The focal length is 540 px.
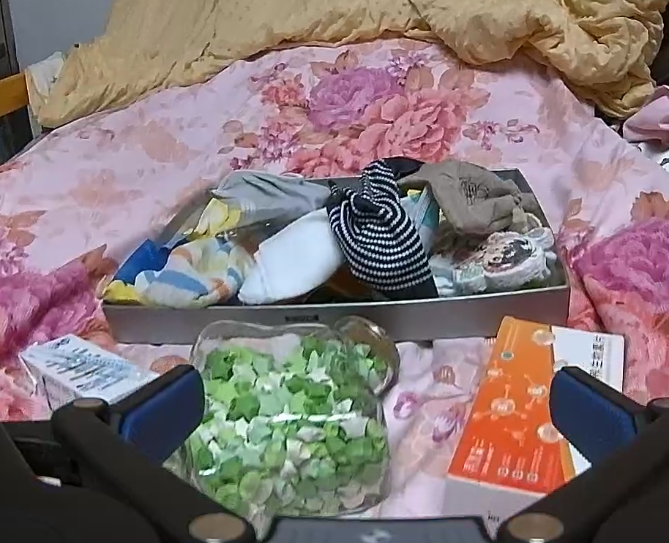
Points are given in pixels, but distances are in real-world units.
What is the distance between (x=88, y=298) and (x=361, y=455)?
0.314 m

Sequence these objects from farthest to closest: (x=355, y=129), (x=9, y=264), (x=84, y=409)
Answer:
(x=355, y=129)
(x=9, y=264)
(x=84, y=409)

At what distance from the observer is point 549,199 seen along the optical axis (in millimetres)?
538

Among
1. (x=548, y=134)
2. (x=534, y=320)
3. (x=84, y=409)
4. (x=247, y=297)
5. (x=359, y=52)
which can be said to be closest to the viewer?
(x=84, y=409)

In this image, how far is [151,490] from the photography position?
0.216ft

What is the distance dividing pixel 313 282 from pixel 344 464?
0.502 ft

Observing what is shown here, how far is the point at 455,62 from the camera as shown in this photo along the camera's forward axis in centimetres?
71.8

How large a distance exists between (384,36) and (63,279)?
1.936 ft

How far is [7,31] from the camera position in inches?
54.22

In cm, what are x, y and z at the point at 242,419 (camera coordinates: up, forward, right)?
(-7.6, 26.9, -4.8)

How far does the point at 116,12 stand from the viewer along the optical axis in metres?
1.048

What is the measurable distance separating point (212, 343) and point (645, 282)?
30.7 centimetres

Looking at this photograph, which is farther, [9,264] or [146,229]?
[146,229]

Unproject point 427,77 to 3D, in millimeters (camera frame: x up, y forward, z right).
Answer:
(271, 718, 128)

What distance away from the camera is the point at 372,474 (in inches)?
10.22

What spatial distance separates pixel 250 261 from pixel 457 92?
435 mm

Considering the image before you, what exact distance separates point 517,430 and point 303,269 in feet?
0.635

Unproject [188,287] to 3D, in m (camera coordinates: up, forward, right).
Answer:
(-0.012, 0.368, -0.101)

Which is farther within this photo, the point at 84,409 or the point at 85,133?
the point at 85,133

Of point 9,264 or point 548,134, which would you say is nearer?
point 9,264

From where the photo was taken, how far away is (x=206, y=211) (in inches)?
22.88

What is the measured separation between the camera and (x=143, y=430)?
0.101m

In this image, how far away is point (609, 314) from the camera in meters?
0.321
